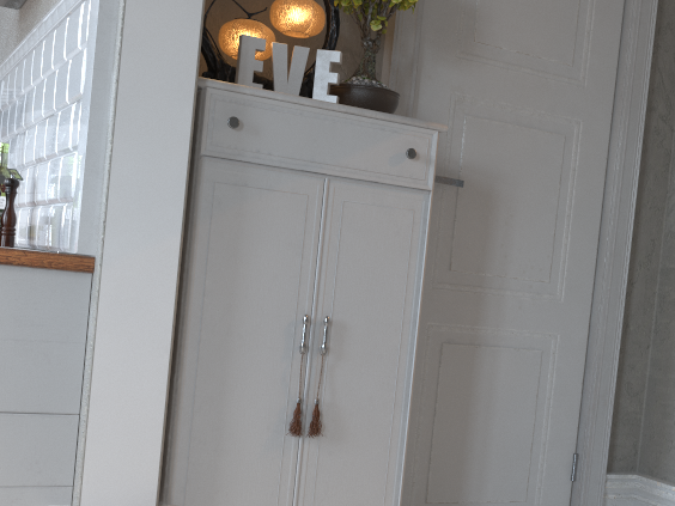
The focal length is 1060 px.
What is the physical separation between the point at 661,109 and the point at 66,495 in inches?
91.4

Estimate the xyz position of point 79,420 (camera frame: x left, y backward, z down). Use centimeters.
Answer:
(58, -246, 38)

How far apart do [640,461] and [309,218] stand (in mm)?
1672

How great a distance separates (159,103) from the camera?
2.46 metres

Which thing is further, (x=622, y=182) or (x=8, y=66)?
(x=8, y=66)

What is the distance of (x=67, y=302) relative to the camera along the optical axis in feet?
8.02

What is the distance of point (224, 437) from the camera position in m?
2.58

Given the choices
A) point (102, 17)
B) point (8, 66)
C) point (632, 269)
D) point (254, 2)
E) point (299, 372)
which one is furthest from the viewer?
point (8, 66)

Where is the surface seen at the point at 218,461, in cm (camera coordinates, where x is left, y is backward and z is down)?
(29, -258, 50)

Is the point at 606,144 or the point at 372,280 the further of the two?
the point at 606,144

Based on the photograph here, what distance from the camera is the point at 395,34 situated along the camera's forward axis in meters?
3.13

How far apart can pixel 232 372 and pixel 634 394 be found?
164 centimetres

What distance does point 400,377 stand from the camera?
276cm

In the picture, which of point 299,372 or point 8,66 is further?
point 8,66

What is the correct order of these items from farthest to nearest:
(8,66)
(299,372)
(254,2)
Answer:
(8,66)
(254,2)
(299,372)

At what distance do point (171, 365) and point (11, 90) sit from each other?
1.60 metres

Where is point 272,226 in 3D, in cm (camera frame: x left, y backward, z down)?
(16, -262, -6)

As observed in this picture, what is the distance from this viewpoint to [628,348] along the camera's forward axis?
3.57 meters

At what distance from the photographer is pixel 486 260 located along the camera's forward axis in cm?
331

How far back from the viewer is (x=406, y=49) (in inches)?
124

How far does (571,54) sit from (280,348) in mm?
1485

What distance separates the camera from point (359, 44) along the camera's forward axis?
3153 millimetres

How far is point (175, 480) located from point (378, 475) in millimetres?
532
